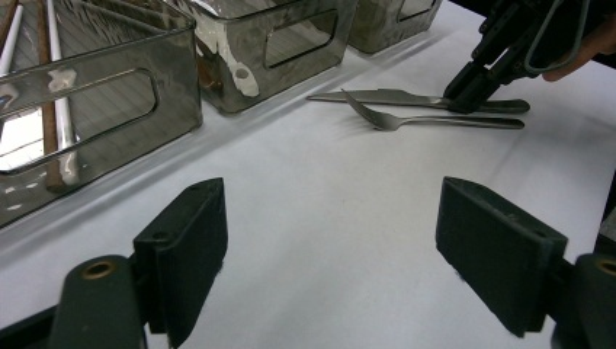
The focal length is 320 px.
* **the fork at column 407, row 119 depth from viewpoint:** 276 millimeters
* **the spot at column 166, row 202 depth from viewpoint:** 188 millimeters
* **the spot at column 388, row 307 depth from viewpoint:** 169 millimeters
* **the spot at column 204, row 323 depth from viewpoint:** 149 millimeters
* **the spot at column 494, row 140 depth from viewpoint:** 283 millimeters
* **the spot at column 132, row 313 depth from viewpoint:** 52 millimeters
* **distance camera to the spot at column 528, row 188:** 248 millimeters
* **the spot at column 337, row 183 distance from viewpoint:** 219 millimeters
